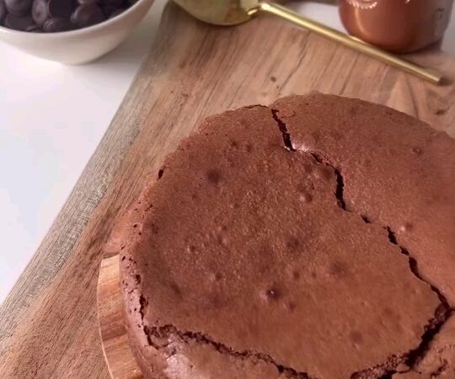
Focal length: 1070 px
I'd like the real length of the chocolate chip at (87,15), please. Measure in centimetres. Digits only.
1.7
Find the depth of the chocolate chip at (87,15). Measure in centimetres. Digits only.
55.6
